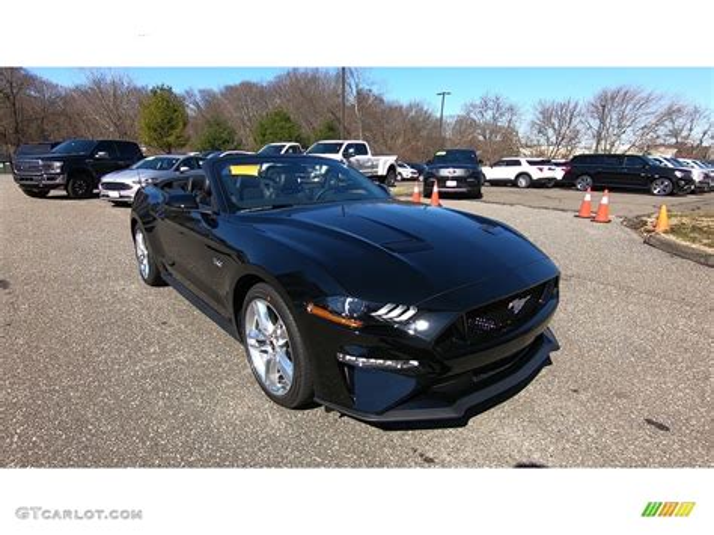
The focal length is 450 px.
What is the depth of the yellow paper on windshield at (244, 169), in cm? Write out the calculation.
Edges: (229, 170), (259, 170)
Actual span ≈ 23.3 cm
Span in the image = 259 - 229 = 30 px
Distance from the camera = focal length * actual span / span in the image = 450 * 23.3 / 30 = 349.5 cm
